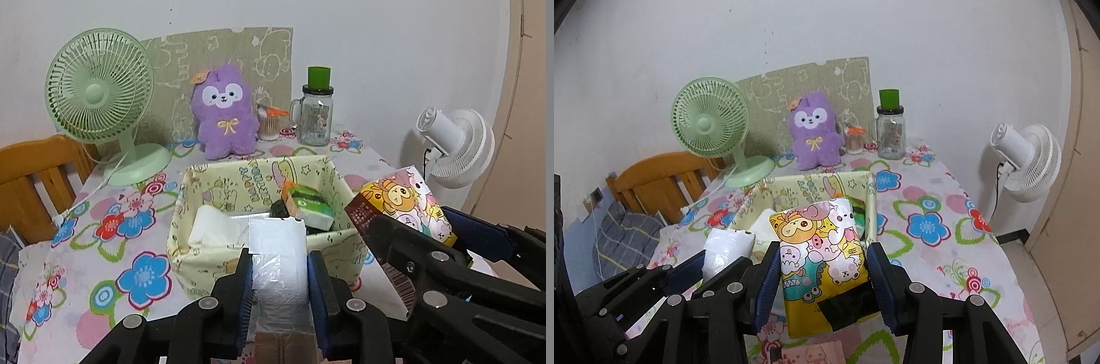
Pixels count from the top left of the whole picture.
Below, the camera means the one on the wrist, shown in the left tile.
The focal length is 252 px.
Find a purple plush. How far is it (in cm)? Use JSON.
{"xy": [227, 114], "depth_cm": 50.6}
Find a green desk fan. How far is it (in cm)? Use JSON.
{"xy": [100, 102], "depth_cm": 31.8}
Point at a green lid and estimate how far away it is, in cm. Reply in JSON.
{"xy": [319, 78], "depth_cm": 50.3}
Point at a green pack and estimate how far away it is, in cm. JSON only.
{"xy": [309, 208], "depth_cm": 29.1}
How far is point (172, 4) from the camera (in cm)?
42.4
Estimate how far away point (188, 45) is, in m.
0.497
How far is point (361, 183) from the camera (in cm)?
46.0
